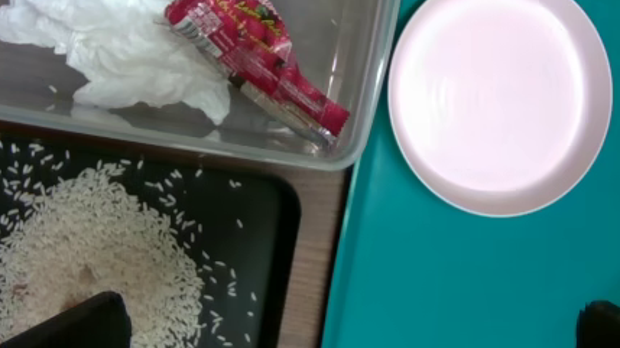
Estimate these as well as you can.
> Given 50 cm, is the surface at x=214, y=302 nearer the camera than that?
yes
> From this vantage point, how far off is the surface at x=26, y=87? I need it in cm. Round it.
32 cm
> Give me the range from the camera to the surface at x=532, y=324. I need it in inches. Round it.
15 in
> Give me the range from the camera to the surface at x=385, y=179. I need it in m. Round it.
0.36 m
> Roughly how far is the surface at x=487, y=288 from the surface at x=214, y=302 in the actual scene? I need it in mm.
216 mm
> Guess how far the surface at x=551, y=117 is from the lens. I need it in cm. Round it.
37 cm
